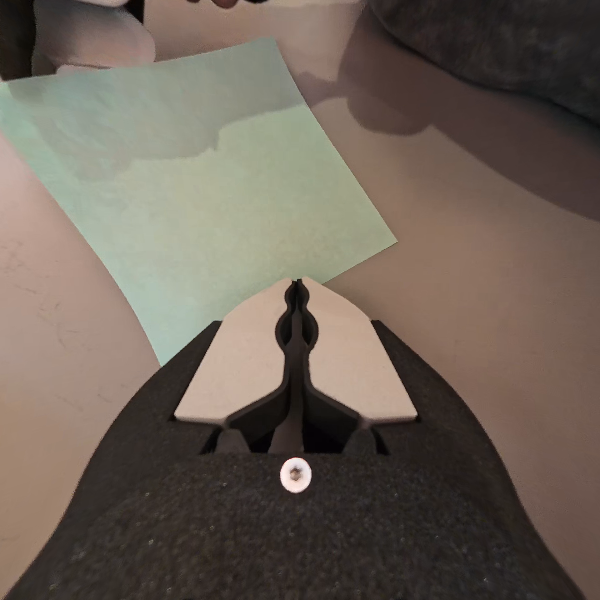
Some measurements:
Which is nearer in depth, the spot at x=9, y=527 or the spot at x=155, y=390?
The spot at x=155, y=390
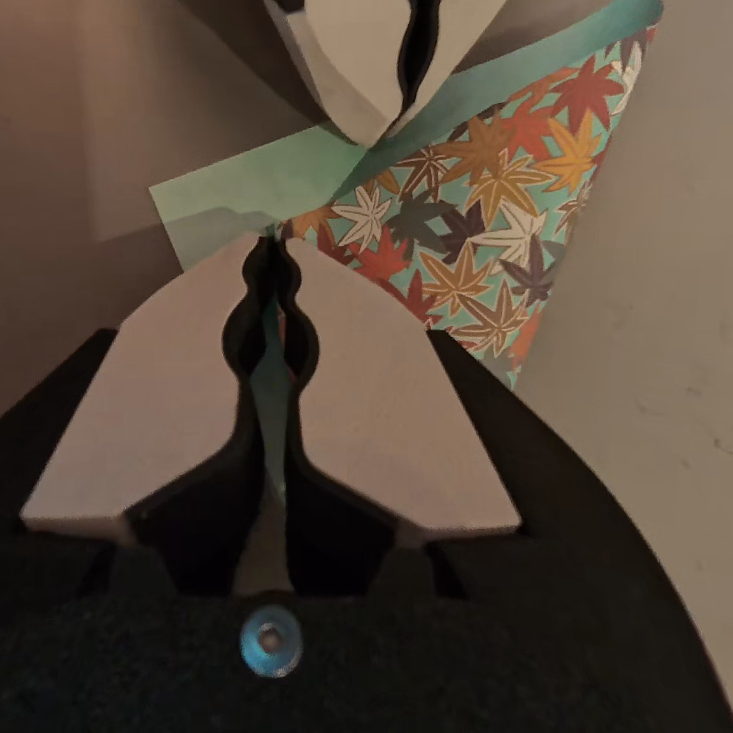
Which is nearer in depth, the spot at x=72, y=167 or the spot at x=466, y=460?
The spot at x=466, y=460
